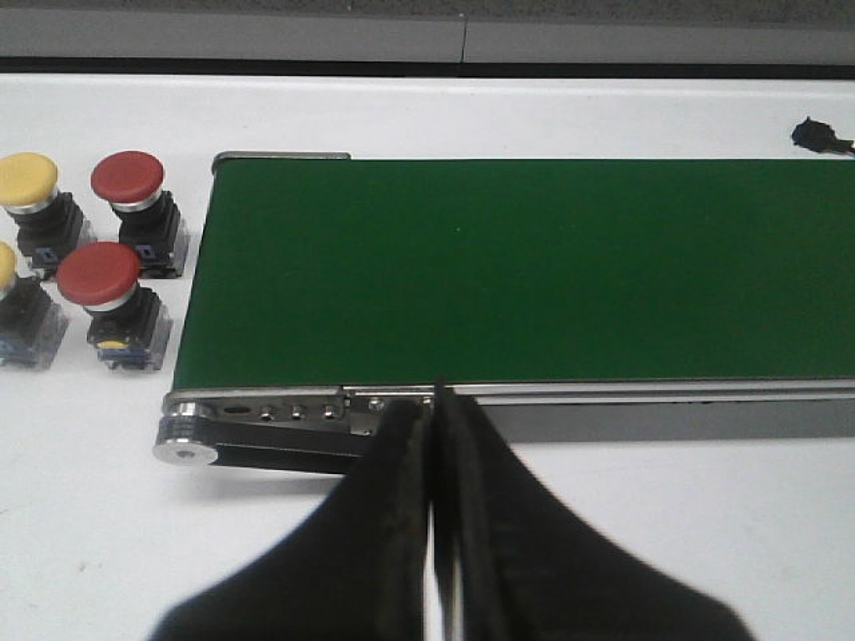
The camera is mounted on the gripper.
gripper tip distance to the yellow button near (28, 174) - 35.0 centimetres
remaining gripper advance to the red button near (126, 176) - 27.4 centimetres
the red button near (126, 176) lateral displacement from the jaws - 16.4 centimetres to the left
